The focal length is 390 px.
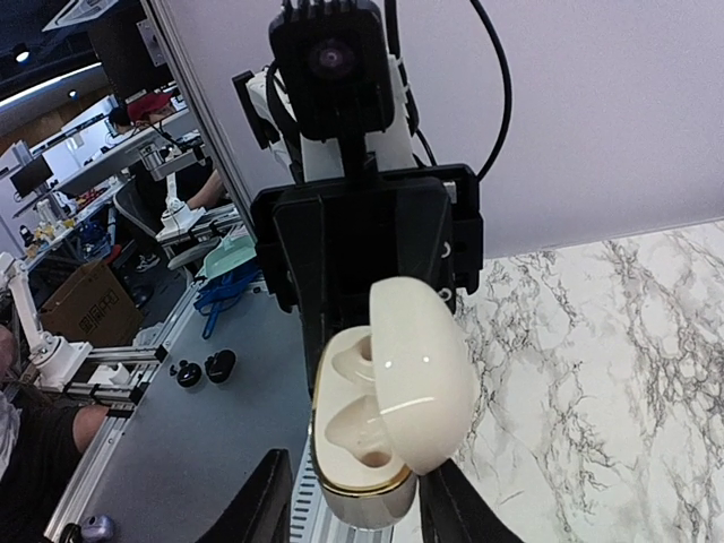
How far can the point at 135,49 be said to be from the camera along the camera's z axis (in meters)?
0.65

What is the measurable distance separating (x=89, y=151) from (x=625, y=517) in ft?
13.93

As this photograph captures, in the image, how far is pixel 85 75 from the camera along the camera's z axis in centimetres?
352.9

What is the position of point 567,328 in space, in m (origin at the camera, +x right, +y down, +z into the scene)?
(0.292, 0.080, 0.471)

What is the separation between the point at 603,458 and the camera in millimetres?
316

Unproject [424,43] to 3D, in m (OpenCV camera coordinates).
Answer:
(0.109, -0.340, 0.515)

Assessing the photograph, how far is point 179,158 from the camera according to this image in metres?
0.78

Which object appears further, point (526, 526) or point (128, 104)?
point (128, 104)

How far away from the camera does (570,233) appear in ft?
2.13

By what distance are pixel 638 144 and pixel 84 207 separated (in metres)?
3.68

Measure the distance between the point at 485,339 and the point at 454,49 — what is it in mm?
430

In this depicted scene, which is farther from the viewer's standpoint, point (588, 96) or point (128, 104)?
point (128, 104)

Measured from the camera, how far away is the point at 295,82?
120 millimetres

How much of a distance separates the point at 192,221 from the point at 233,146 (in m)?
0.68

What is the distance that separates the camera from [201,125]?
63.9 centimetres

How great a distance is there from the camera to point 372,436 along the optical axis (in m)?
0.07

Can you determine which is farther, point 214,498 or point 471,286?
point 214,498
